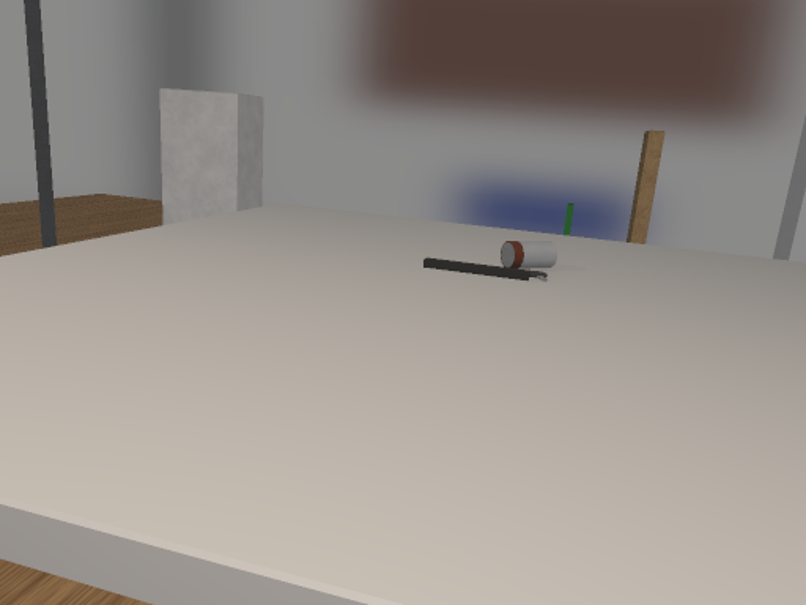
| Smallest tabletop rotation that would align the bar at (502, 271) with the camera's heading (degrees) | 76 degrees |
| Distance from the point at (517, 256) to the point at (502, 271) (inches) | 1.8 inches |
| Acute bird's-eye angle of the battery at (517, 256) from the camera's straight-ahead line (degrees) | 66 degrees |
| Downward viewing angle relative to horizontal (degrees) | 15 degrees |
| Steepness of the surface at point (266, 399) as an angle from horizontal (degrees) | 0 degrees |
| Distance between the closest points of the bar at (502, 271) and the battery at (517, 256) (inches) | 1.2 inches |
